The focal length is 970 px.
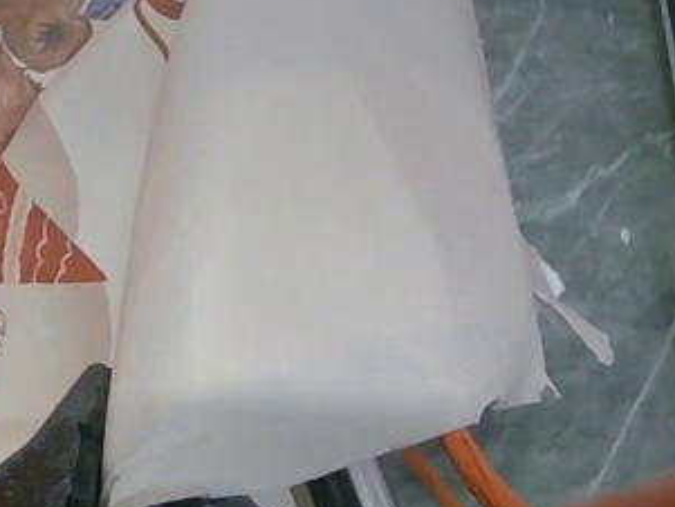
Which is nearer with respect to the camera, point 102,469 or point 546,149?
point 102,469

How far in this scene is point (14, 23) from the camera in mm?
255

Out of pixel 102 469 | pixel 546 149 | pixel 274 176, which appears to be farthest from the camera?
pixel 546 149

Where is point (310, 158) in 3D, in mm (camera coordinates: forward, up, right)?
(142, 14, -4)

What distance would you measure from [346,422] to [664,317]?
0.269 meters

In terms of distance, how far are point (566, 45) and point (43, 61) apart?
7.26 inches

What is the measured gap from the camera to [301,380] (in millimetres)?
123

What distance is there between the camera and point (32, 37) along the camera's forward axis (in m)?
0.255

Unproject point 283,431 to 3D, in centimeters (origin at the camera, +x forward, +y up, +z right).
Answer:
(11.9, -2.2, -0.7)

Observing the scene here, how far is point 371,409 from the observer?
125 mm

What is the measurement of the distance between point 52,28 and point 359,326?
0.165 metres

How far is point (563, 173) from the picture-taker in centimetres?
35.1

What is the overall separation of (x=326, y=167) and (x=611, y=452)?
251 millimetres

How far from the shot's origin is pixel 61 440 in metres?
0.109

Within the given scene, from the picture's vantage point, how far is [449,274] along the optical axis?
0.142m

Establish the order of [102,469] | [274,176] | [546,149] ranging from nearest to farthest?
1. [102,469]
2. [274,176]
3. [546,149]

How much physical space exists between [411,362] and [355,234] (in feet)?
0.065

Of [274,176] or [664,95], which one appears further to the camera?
[664,95]

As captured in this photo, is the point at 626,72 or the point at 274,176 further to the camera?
the point at 626,72

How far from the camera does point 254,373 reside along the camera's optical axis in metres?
0.121

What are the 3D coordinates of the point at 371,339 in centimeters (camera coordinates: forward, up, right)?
(13.0, -1.1, 0.4)

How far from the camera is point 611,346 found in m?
0.359

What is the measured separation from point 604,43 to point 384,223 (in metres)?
0.241
